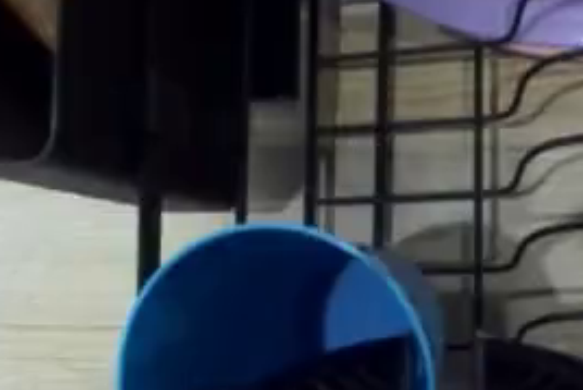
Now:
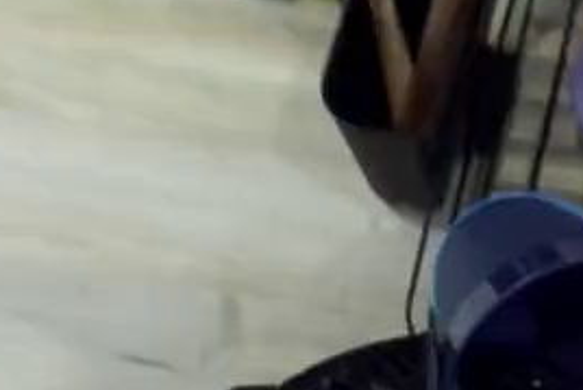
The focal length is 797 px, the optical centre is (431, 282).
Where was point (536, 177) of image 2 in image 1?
[386, 103]
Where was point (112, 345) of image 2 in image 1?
out of view
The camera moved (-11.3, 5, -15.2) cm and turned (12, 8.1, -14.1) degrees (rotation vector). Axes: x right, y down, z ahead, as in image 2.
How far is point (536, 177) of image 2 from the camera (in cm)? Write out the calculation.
In image 1: (386, 103)
Lens distortion: small
With the camera's turn undone = (386, 103) rotated by (-12, -8.1, 14.1) degrees = (299, 251)
Disparity in x = 299 - 536 = -237 px
Pixels from centre = 299 - 431 = -132 px
Depth = (focal length · move right - pixels from centre · move ahead) / disparity = (797 · (-11.3) - (-132) · (-15.2)) / (-237) = (-9006.1 - 2006.4) / (-237) = -11012.5 / (-237) = 46.5 cm
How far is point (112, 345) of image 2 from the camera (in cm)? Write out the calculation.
In image 1: out of view, so can't triangulate
Depth by eye ≈ 44.0 cm
